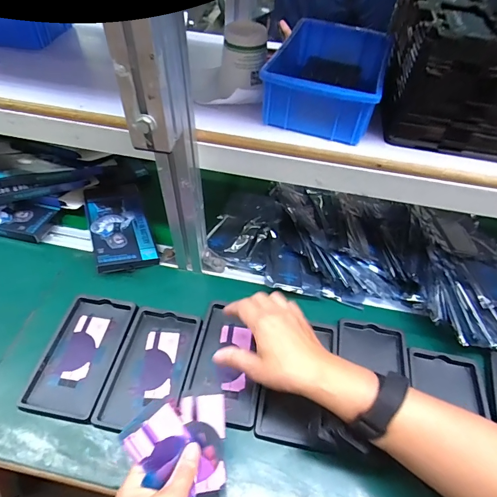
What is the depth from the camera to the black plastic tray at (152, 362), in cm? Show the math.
Edges: (171, 311), (118, 432)
Actual size parallel to the image plane ~ 17.2 cm
Size in pixels = sqrt((171 - 118)**2 + (432 - 311)**2) = 132 px
Focal length ~ 350 px
Distance from the camera = focal length * actual size / size in pixels = 350 * 17.2 / 132 = 45.6 cm
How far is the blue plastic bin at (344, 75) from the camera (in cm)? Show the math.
Edges: (260, 70), (381, 95)
Actual size parallel to the image plane ~ 15.9 cm
Size in pixels = sqrt((381 - 260)**2 + (95 - 70)**2) = 124 px
Distance from the camera = focal length * actual size / size in pixels = 350 * 15.9 / 124 = 44.9 cm
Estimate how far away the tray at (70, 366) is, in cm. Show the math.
Edges: (103, 298), (51, 417)
Actual size parallel to the image plane ~ 16.9 cm
Size in pixels = sqrt((103 - 51)**2 + (417 - 298)**2) = 130 px
Distance from the camera = focal length * actual size / size in pixels = 350 * 16.9 / 130 = 45.5 cm
